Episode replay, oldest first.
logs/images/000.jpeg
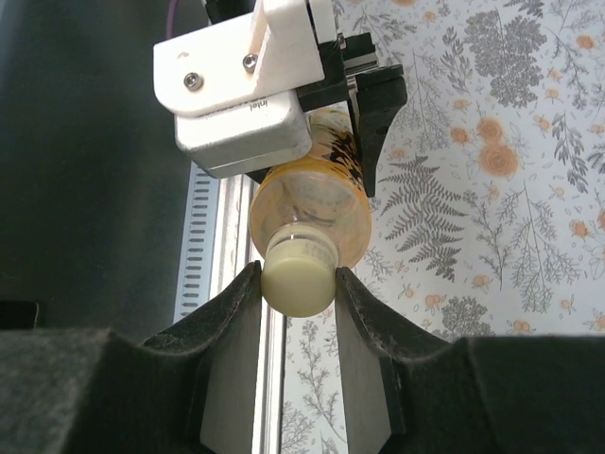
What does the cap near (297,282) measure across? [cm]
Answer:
about 2.6 cm
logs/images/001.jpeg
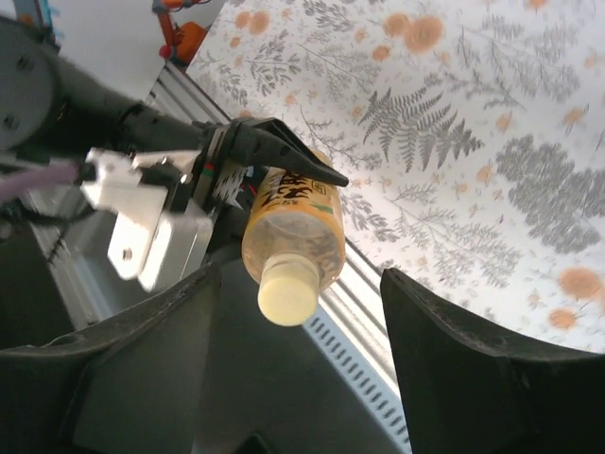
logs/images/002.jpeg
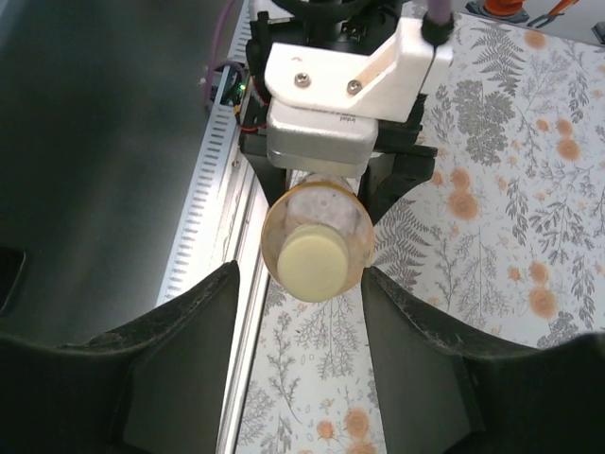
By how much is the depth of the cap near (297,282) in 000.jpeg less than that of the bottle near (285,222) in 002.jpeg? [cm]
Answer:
4.5 cm
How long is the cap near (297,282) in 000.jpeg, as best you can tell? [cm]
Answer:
about 3.7 cm
